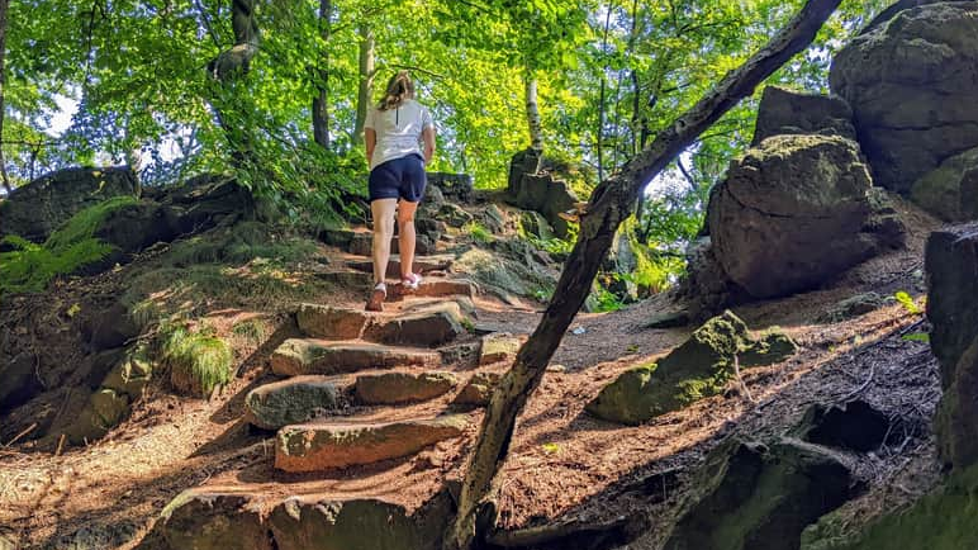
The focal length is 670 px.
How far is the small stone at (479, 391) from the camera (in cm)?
516.8
